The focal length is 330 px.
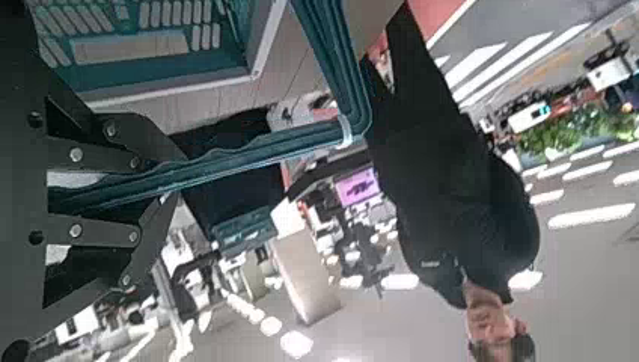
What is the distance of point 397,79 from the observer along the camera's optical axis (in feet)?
4.333

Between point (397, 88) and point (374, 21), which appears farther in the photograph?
point (397, 88)

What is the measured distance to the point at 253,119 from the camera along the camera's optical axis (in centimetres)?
254.2

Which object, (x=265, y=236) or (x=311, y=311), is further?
(x=311, y=311)

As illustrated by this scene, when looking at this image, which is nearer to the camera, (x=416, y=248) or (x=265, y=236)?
(x=416, y=248)

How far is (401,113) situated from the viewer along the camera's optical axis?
1289 millimetres

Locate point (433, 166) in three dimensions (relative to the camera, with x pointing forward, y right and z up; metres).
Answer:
(1.188, 0.406, 0.067)

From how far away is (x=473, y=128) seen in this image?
1.221 metres

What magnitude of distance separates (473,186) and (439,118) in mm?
276

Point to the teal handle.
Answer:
[226, 156]

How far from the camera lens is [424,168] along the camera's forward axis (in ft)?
3.950

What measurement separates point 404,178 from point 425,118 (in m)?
0.240

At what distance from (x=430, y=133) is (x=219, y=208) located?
1719 mm

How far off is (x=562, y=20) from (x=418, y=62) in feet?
10.766

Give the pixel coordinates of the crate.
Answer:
(143, 42)

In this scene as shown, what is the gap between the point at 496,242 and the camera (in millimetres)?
1138

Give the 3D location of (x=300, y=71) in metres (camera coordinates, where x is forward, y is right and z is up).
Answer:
(0.710, -0.046, 0.247)

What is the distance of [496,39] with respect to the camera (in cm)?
326.0

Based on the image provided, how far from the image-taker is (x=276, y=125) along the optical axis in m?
2.514
